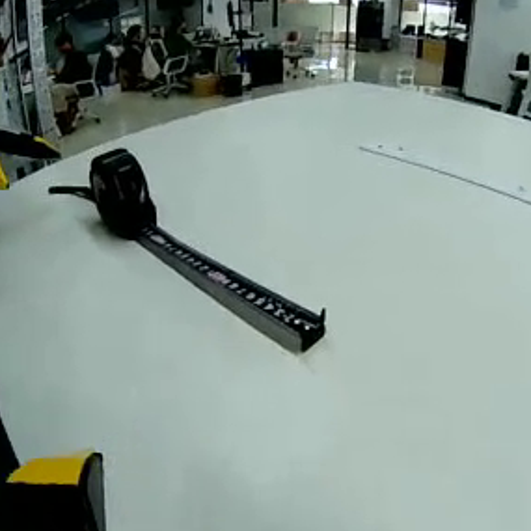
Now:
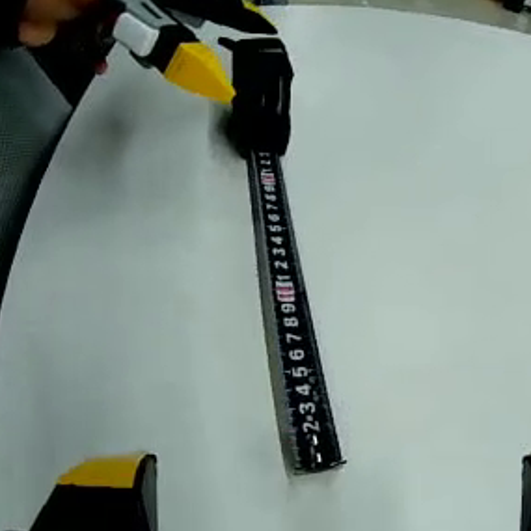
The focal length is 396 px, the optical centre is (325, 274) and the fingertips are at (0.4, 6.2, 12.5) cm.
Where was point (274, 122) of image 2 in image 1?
[141, 207]
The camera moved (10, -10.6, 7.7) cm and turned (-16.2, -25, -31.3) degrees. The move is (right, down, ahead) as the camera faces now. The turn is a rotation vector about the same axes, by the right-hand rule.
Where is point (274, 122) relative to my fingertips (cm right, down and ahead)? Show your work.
Match in image 1: (141, 207)
Lens distortion: too large to triangulate
Depth ≈ 28.4 cm
Right of the camera ≈ -3.9 cm
Down from the camera ≈ -11.6 cm
Offset = (right, down, depth) - fingertips = (-3.9, -11.6, 28.4) - (0.4, 6.2, 12.5) = (-4.3, -17.8, 15.9) cm
Between the fingers? no
